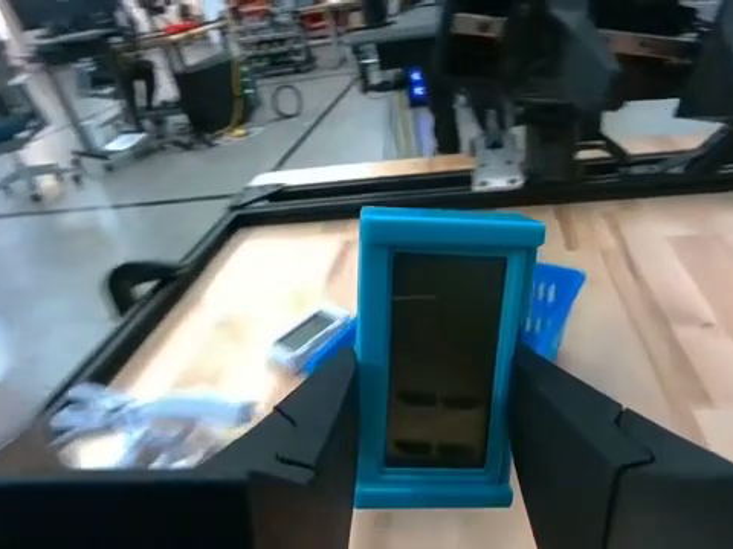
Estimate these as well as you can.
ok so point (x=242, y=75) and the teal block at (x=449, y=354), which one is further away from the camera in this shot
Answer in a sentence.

Of point (x=242, y=75) and the teal block at (x=449, y=354), the one farther from the camera is point (x=242, y=75).

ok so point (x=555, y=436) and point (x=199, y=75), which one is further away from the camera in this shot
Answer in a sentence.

Of point (x=555, y=436) and point (x=199, y=75), the one farther from the camera is point (x=199, y=75).

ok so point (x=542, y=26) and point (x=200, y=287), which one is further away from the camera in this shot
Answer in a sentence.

Of point (x=542, y=26) and point (x=200, y=287), the one farther from the camera is point (x=200, y=287).

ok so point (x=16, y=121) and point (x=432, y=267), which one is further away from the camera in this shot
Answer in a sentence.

Of point (x=16, y=121) and point (x=432, y=267), the one farther from the camera is point (x=16, y=121).

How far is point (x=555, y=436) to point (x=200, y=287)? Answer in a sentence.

A string stretched from point (x=555, y=436) to point (x=200, y=287) would measure 46 cm.

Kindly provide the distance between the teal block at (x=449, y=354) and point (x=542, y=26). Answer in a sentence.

The segment joining the teal block at (x=449, y=354) and point (x=542, y=26) has a length of 19 cm.

